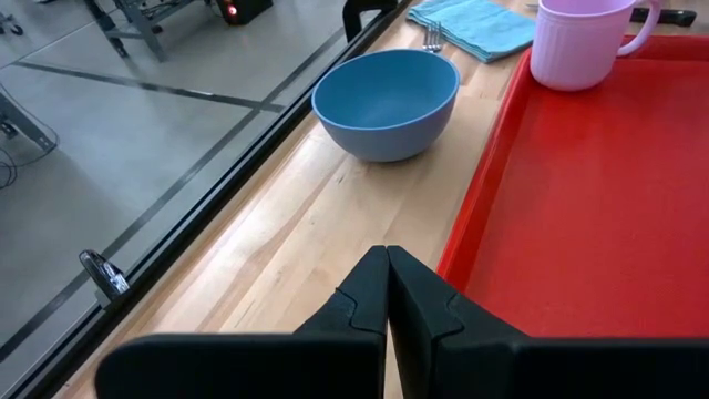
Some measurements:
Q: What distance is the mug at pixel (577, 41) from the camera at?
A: 0.370 m
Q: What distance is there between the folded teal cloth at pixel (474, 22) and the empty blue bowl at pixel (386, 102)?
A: 0.263 m
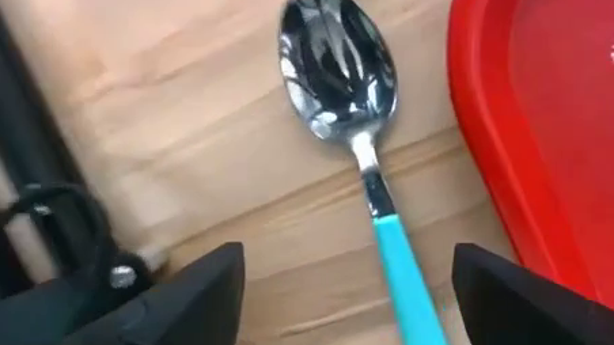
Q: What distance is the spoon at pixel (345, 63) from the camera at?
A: 0.161 m
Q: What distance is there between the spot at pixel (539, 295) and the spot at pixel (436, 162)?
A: 0.101 m
